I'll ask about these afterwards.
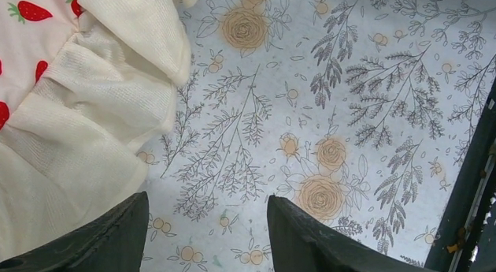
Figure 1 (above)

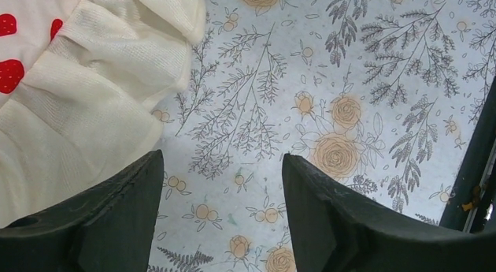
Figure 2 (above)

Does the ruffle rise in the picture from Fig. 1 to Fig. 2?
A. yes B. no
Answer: A
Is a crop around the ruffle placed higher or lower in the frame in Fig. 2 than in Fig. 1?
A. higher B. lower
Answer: A
